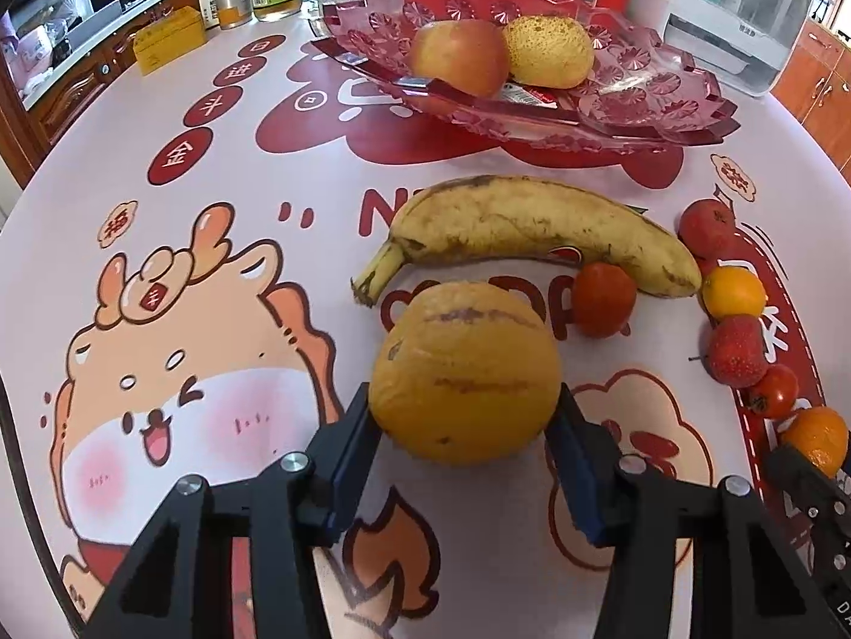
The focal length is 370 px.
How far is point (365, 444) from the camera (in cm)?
9.2
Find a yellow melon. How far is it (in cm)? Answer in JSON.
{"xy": [465, 386], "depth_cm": 8.2}
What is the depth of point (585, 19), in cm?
25.5
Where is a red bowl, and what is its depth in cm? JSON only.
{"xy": [643, 96], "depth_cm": 22.7}
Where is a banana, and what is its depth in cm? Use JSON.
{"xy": [489, 216], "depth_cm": 14.5}
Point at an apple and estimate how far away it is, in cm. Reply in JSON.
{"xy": [465, 53], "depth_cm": 18.4}
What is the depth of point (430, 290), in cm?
10.0
